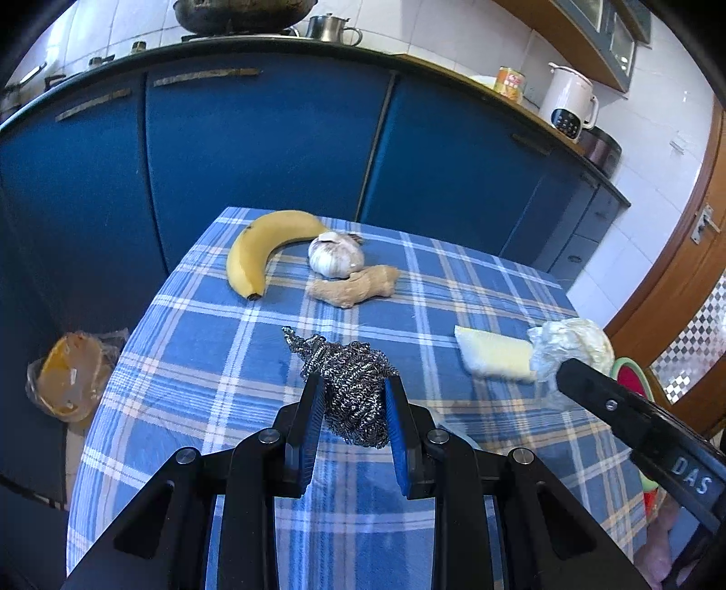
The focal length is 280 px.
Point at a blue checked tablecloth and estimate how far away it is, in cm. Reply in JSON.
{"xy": [218, 362], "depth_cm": 18.7}
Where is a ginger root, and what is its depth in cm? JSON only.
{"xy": [354, 286], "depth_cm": 25.0}
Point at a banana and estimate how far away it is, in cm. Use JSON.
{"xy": [253, 253], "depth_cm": 24.0}
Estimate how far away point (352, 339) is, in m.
0.230
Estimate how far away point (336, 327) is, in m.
0.235
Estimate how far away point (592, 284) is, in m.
1.024
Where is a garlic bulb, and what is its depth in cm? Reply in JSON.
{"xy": [336, 257], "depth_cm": 26.0}
